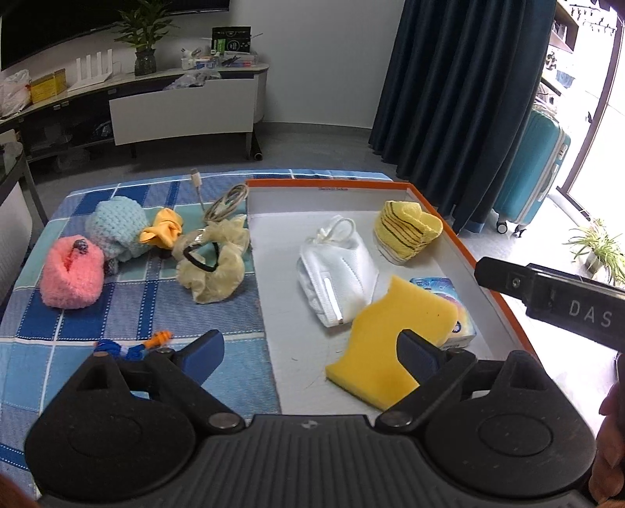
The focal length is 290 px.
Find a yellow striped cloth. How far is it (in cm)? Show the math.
Position in the image: (406, 231)
Endpoints: (383, 205), (422, 250)
Size in pixels = √((422 - 383)² + (250 - 205)²) = 60 px
True size ≈ 6.4 cm
Distance from the camera = focal length · true size / size in pixels = 290 · 6.4 / 60 = 30.9 cm
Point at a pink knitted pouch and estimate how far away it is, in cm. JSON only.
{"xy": [73, 277], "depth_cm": 18.1}
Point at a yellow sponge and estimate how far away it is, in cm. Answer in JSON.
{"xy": [390, 331], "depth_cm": 20.4}
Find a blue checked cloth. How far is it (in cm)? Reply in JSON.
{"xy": [129, 313], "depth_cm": 22.0}
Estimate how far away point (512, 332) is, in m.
0.220
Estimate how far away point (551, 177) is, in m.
0.967
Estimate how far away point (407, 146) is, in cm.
118.9
